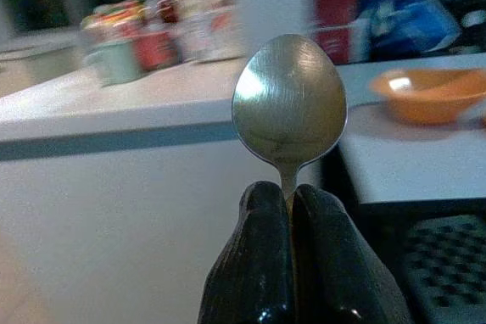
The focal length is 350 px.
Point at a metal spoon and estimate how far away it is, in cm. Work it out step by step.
Position in the image: (289, 100)
Endpoints: (252, 58), (326, 151)
Apparent size = sqrt((326 - 252)^2 + (151 - 58)^2) = 119 px
True size ≈ 4.4 cm
Distance from the camera = focal length * true size / apparent size = 350 * 4.4 / 119 = 12.9 cm
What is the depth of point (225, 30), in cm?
83.7
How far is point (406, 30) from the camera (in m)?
0.987
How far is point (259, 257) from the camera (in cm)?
6.4
